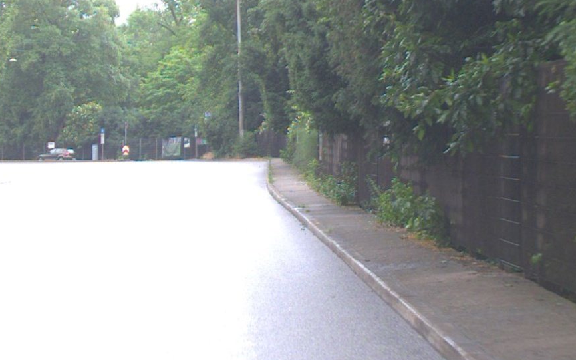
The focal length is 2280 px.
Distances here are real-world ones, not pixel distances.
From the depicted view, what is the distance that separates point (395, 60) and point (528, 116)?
454cm

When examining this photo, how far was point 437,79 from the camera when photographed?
21.9 metres

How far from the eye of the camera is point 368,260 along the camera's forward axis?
26.5 metres

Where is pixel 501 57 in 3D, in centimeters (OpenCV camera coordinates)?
(214, -122, 2293)

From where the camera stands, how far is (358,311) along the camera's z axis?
19695 millimetres

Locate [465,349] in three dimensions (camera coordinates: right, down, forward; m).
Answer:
(1.20, 1.14, 15.43)

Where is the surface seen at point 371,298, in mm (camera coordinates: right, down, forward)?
(777, 1099, 21301)

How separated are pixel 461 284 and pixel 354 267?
5.70 meters

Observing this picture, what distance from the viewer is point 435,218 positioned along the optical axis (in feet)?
94.3

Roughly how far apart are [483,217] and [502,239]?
2.08 metres

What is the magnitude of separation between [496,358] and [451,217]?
42.0 feet

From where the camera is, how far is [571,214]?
19188mm

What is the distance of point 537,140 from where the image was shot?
69.6 ft

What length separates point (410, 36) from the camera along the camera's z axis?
77.1 ft

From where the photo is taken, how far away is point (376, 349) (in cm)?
1655

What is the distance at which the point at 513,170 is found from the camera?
73.8 ft

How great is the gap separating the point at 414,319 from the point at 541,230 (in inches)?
90.2
